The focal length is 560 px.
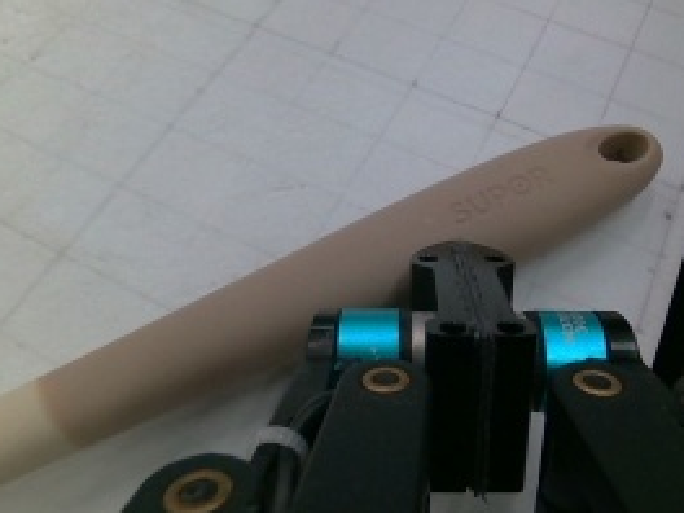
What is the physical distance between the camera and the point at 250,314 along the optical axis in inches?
3.70

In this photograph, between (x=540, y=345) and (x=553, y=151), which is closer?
(x=540, y=345)

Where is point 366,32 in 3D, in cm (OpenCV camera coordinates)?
(0.7, -6.1, 15.4)

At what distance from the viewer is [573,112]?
0.136m

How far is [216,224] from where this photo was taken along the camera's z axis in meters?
0.129

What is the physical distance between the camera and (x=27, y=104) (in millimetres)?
150

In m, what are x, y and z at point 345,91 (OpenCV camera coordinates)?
(0.001, -0.042, 0.145)

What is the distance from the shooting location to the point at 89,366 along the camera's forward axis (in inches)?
3.55

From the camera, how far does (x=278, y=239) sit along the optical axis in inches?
4.94

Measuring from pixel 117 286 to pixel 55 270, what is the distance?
0.015 metres

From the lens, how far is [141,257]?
0.126m

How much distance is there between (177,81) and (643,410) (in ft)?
0.440

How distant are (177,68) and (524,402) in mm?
126

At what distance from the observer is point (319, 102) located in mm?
143

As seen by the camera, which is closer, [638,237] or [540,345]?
[540,345]

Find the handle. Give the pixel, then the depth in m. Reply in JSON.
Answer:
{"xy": [371, 257], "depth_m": 0.099}

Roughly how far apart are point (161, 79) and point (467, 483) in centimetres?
12.6

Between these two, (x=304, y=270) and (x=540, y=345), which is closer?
(x=540, y=345)
